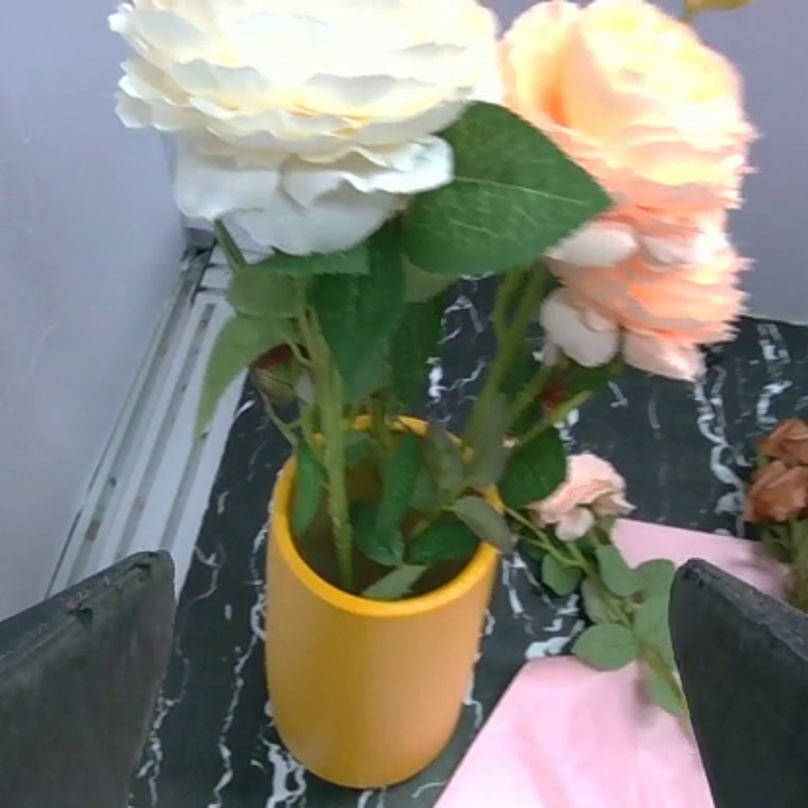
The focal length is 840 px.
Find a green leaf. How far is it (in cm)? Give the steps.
Pixel: (484, 224)
Opposite edges: (426, 269), (552, 142)
Apparent size = √((552 − 426)² + (269 − 142)²) = 179 px
Real size ≈ 3.6 cm
Depth = focal length × real size / apparent size = 840 × 3.6 / 179 = 16.9 cm
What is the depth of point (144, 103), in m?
0.159
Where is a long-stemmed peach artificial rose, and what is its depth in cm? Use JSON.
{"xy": [620, 82], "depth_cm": 19.5}
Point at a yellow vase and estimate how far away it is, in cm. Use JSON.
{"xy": [370, 661], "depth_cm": 33.4}
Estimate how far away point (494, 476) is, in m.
0.295
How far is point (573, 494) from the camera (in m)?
0.587
